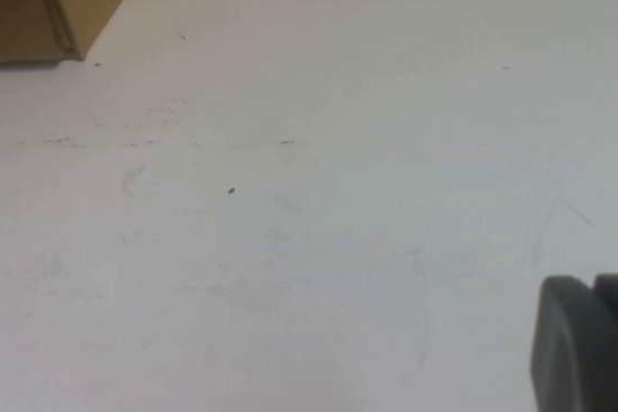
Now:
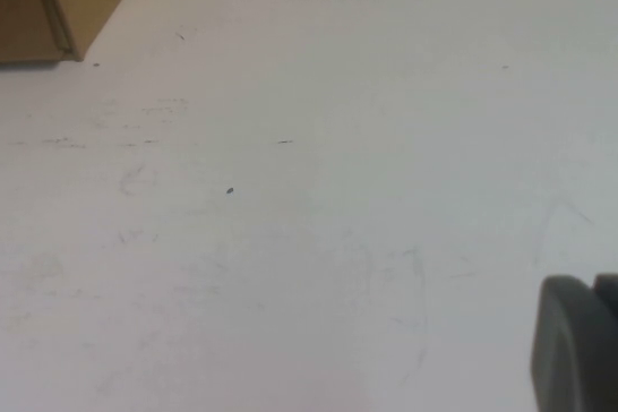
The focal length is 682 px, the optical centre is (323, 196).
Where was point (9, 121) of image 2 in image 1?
[11, 121]
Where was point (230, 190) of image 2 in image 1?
[231, 190]
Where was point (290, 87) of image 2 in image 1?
[291, 87]
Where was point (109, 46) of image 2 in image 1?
[110, 46]
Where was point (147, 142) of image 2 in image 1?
[149, 141]
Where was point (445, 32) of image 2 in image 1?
[446, 32]
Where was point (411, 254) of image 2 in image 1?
[412, 254]
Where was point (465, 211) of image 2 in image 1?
[466, 211]
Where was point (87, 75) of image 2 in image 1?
[89, 74]
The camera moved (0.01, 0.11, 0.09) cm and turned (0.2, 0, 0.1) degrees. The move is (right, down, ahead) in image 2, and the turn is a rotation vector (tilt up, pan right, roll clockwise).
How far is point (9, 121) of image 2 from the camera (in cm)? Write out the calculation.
In image 1: (11, 121)
Lens distortion: small
Corrected for the turn = (11, 121) rotated by (-0.2, 0, -0.1) degrees = (11, 124)
Shift in y = 124 - 121 = 3 px, too small to triangulate
Estimated depth ≈ 41.1 cm
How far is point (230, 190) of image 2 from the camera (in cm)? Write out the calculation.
In image 1: (231, 190)
Lens distortion: small
Corrected for the turn = (231, 190) rotated by (-0.2, 0, -0.1) degrees = (231, 193)
Shift in y = 193 - 190 = 3 px, too small to triangulate
Estimated depth ≈ 34.4 cm
